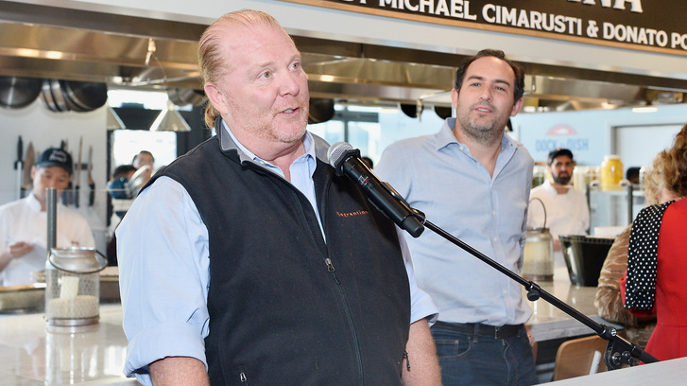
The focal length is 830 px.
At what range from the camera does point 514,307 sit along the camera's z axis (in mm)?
2343

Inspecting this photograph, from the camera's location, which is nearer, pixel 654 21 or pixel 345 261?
pixel 345 261

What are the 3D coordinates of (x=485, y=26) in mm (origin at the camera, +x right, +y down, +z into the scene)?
(492, -575, 2890)

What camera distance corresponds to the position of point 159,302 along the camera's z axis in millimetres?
1278

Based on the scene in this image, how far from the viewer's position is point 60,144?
303 inches

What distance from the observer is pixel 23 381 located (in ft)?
6.64

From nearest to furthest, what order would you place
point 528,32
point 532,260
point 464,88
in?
point 464,88 < point 528,32 < point 532,260

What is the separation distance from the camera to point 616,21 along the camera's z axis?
10.6 feet

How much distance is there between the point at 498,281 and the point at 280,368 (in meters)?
1.17

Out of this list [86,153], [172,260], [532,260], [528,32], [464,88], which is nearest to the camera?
[172,260]

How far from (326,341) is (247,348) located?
130mm

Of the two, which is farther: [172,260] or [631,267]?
[631,267]

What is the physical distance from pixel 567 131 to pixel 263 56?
11833 mm

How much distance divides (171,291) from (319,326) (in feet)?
0.81

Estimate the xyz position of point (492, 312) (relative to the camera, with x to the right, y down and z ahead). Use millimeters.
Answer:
(414, 332, 2313)

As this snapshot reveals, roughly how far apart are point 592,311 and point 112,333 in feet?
5.73

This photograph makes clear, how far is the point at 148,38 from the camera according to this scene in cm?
302

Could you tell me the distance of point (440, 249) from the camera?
2.36 m

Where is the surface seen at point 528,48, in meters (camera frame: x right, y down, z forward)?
(0.67, -0.52, 3.02)

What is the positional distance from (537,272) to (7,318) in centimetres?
240

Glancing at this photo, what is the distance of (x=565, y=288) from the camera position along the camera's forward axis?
385 cm

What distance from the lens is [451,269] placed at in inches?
92.3

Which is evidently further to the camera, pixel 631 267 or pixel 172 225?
pixel 631 267
